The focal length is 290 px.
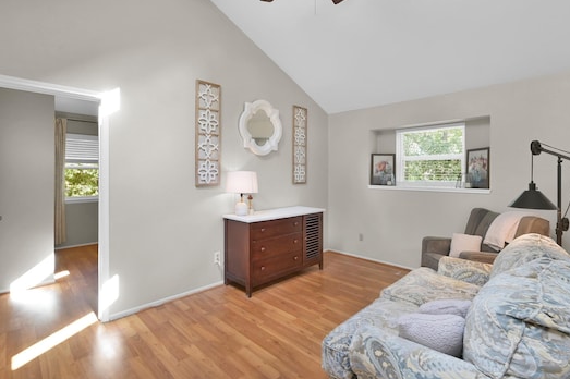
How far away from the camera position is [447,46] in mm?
2986

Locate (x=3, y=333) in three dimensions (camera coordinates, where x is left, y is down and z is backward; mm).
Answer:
(2247, 1150, -2182)

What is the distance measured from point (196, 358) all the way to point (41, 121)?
10.3ft

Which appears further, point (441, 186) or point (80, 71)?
point (441, 186)

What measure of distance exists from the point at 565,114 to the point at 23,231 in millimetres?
5713

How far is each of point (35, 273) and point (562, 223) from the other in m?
5.10

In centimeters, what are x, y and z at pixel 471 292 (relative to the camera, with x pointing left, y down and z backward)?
(-121, 67, -205)

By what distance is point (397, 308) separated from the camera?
1901mm

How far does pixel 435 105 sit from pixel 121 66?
3.55 m

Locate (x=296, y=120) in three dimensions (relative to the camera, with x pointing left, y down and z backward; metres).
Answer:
(-0.16, -1.02, -4.22)

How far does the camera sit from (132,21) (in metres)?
2.49

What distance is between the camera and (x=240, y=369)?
1.93 m

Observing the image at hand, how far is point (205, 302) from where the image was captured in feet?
9.46

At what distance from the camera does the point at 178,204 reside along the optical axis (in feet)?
9.53

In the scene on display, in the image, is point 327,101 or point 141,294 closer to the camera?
point 141,294

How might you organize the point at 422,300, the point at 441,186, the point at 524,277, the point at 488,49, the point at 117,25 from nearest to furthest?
the point at 524,277
the point at 422,300
the point at 117,25
the point at 488,49
the point at 441,186

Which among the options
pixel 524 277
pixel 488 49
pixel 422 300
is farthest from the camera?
pixel 488 49

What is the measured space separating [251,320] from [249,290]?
451 millimetres

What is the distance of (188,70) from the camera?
2.93m

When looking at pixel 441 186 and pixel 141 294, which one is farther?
pixel 441 186

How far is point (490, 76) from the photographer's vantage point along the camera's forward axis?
321 cm

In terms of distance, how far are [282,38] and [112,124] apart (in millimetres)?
2215

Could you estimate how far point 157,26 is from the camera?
267cm
